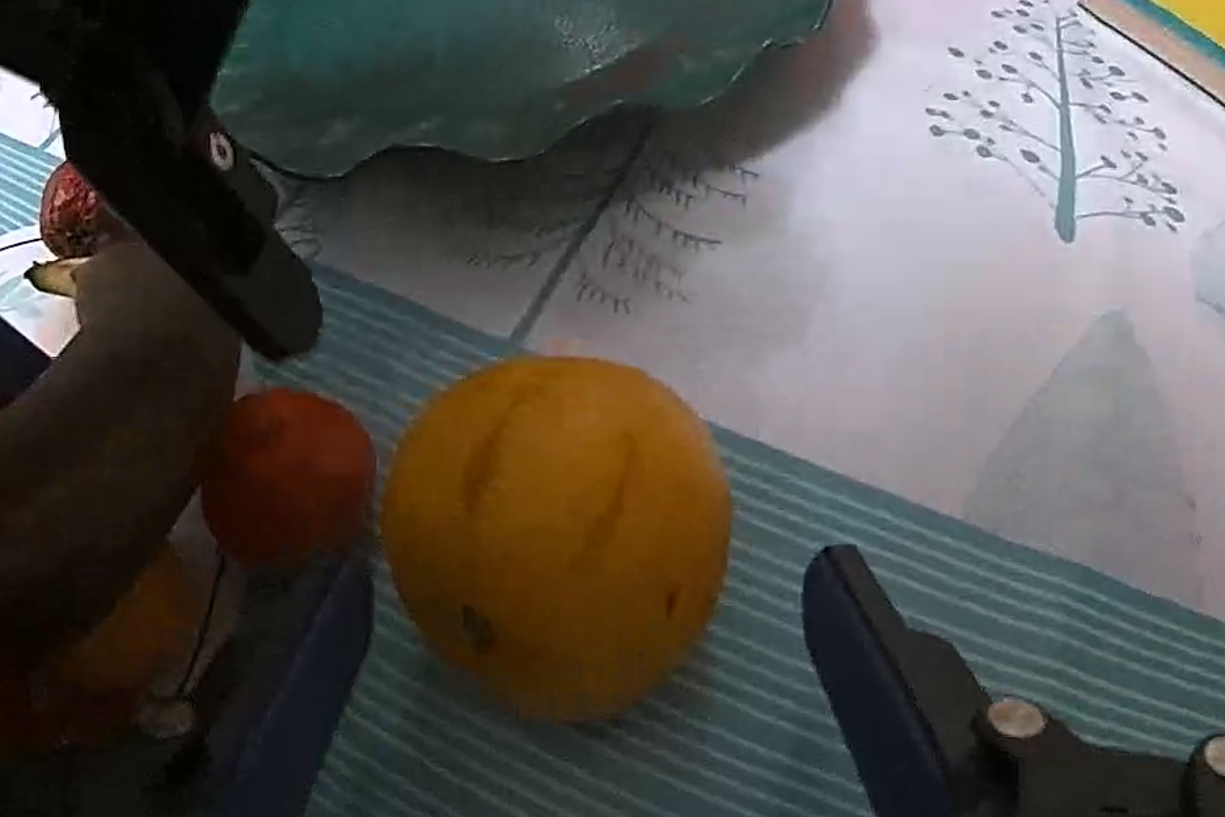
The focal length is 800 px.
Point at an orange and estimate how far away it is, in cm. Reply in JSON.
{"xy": [558, 498], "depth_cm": 9.8}
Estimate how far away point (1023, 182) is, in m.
0.194
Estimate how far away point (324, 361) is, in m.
0.174
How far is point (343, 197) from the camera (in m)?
0.205
